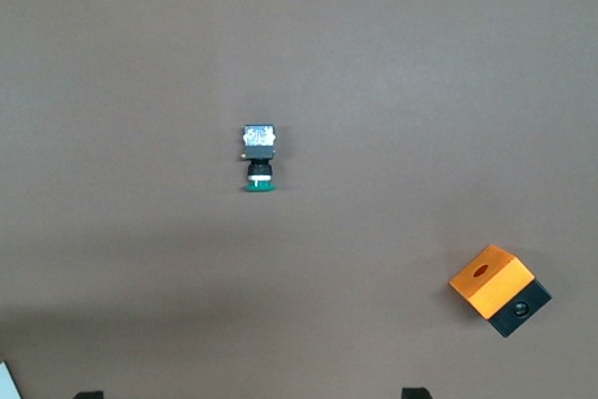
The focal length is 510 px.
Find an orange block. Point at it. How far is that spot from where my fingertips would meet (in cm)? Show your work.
Where the fingertips would meet: at (254, 398), depth ≈ 16.4 cm
Orange block: at (494, 277), depth ≈ 56.2 cm
Forward = object depth - fingertip depth = 56.2 - 16.4 = 39.8 cm
Right of the fingertips ≈ 24.3 cm
Down from the fingertips ≈ 1.0 cm
Total distance = √(forward² + right² + down²) = √(39.8² + 24.3² + 1.0²) = 46.6 cm
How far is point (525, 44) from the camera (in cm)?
59.3
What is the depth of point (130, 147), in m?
0.620
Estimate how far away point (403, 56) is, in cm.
59.8
